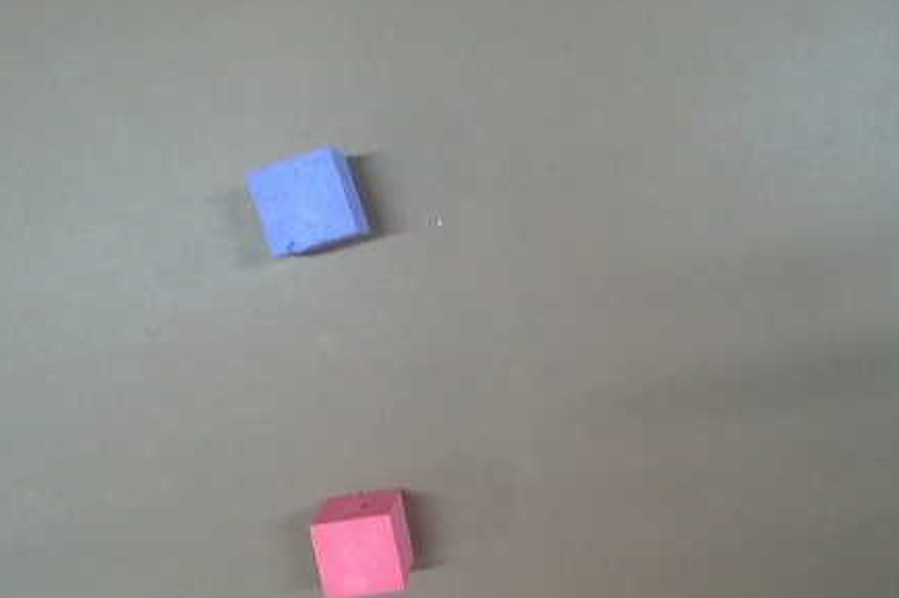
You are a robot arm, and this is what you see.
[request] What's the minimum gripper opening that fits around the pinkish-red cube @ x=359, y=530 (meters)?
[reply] 0.067 meters.
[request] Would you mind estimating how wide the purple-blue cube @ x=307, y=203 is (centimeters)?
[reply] 6.7 centimeters.
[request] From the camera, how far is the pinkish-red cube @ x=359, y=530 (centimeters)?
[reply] 57.7 centimeters.
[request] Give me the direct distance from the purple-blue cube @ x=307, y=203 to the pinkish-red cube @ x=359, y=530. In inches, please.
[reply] 9.1 inches.
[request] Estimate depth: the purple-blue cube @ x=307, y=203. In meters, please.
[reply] 0.536 meters.
